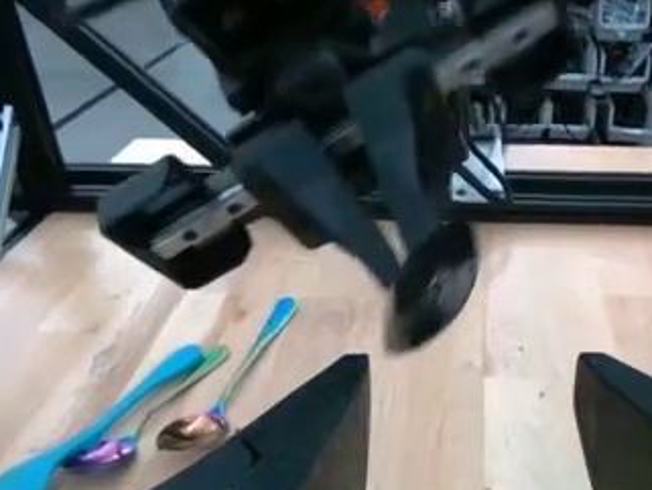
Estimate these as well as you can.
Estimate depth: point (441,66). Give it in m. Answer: 0.226 meters
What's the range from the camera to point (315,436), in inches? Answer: 2.9 inches
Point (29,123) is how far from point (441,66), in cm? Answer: 50.6 centimeters
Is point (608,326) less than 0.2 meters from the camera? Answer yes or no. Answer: No
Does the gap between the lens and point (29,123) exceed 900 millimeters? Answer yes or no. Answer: No
